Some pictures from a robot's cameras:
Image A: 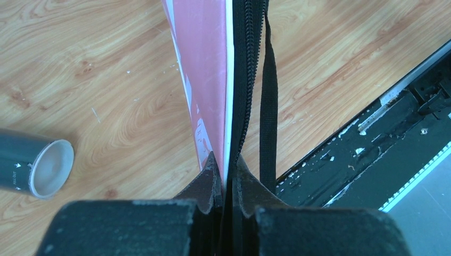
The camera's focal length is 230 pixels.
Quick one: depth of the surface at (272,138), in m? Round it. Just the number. 0.32
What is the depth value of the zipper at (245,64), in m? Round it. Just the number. 0.10
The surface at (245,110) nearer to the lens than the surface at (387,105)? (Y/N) Y
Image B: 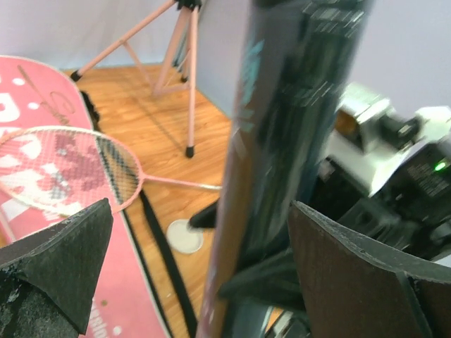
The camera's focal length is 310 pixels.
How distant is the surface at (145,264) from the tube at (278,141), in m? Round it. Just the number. 0.35
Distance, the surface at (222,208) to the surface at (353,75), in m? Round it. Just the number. 0.65
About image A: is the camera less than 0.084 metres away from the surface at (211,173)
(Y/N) N
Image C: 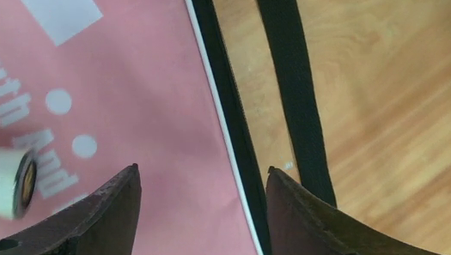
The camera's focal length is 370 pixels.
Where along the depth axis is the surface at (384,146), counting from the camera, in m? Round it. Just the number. 0.23
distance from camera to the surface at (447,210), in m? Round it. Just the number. 0.25
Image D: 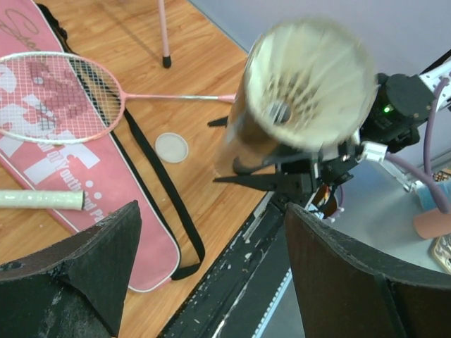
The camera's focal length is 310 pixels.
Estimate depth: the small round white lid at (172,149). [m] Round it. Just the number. 0.59
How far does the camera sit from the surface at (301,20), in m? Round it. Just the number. 0.15
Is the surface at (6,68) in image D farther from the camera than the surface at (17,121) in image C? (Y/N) Y
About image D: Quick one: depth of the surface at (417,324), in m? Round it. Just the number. 0.06
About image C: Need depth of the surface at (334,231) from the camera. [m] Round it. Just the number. 0.09
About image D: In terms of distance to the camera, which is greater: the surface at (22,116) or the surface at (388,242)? surface at (388,242)
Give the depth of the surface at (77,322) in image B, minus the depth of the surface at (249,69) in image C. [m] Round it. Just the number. -0.09
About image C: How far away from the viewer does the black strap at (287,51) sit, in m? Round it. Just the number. 0.20
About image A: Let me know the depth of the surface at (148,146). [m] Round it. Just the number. 0.30
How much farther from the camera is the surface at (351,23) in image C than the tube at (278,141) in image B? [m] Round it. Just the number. 0.03
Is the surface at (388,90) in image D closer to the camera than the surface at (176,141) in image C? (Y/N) N
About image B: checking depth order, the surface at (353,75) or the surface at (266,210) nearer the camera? surface at (266,210)
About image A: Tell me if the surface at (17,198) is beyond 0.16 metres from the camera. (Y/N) Y
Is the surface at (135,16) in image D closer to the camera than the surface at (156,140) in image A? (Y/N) N
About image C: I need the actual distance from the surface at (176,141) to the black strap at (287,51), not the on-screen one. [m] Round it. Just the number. 0.08
